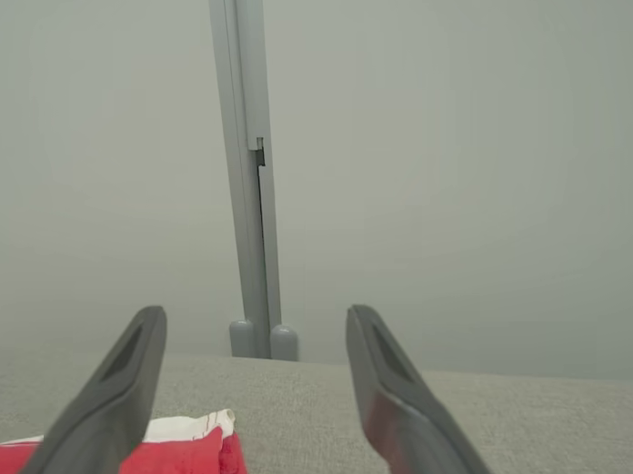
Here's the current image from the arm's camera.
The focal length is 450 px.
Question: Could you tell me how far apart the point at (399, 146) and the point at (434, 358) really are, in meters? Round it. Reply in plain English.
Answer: Just about 0.28 metres.

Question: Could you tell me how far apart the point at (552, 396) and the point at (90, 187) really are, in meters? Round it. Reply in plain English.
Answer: Just about 0.60 metres.

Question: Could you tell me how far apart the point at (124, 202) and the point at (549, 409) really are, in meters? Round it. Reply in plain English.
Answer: Just about 0.56 metres.

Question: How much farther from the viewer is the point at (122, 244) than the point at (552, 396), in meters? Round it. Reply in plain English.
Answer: That's about 0.33 metres.

